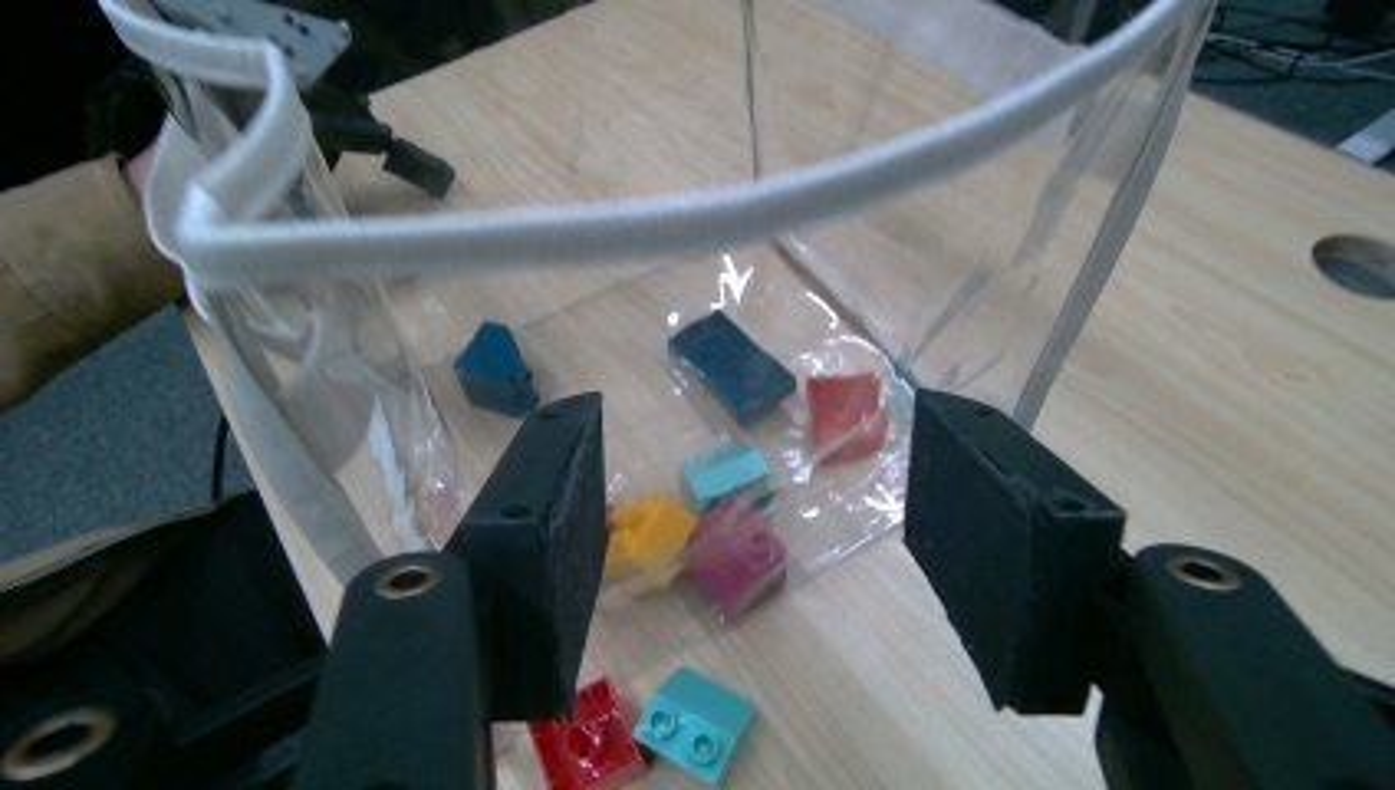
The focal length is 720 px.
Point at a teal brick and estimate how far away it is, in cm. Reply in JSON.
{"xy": [692, 722], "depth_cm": 23.6}
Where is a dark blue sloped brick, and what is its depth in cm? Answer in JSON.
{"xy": [498, 370], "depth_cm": 33.2}
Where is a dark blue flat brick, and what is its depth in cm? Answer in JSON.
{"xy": [735, 367], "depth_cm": 34.2}
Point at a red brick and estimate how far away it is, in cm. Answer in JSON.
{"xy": [587, 745], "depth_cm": 24.9}
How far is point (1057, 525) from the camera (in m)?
0.071
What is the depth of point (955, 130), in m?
0.119
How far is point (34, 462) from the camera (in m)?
1.152
